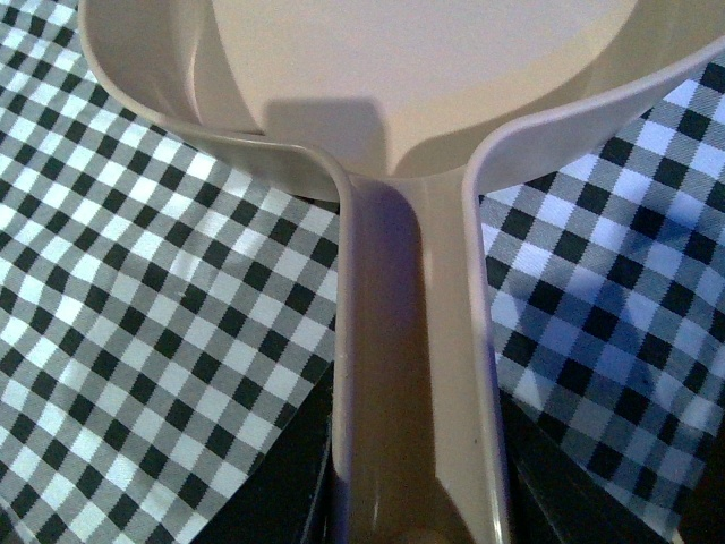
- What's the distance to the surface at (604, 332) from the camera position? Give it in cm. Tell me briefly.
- Looks like 16 centimeters.
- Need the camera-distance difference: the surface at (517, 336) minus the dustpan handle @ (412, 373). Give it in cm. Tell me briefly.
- Roughly 6 centimeters.
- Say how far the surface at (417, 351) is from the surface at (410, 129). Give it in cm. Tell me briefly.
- Roughly 10 centimeters.
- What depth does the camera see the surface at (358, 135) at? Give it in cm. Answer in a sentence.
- The camera is 17 centimeters from the surface at (358, 135).
